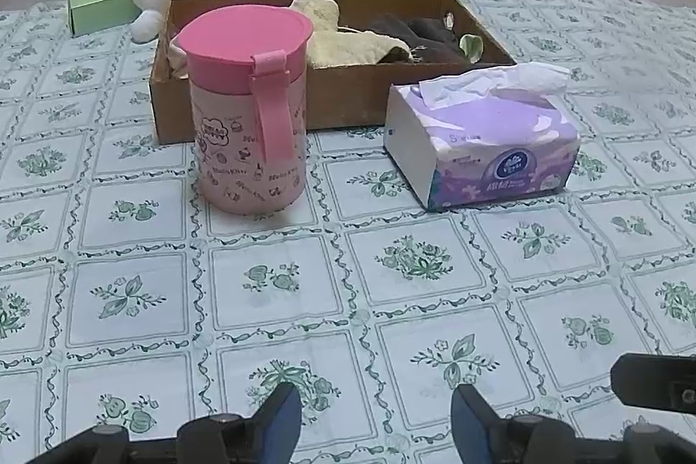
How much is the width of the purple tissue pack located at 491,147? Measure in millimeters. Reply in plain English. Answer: The span of the purple tissue pack located at 491,147 from edge to edge is 85 mm.
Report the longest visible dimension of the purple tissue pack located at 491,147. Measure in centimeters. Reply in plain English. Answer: The real-world length of the purple tissue pack located at 491,147 comes to approximately 16 cm.
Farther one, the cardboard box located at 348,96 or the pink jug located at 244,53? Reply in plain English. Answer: Of the cardboard box located at 348,96 and the pink jug located at 244,53, the one with the larger depth is the cardboard box.
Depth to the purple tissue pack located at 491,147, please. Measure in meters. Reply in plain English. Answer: The purple tissue pack located at 491,147 sits 0.39 m from the camera.
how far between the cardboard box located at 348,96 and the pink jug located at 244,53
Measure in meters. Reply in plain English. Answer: The estimated distance from the pink jug located at 244,53 to the cardboard box located at 348,96 is 0.16 m.
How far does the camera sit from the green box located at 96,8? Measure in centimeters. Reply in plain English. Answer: In this image, the depth of the green box located at 96,8 is roughly 60 cm.
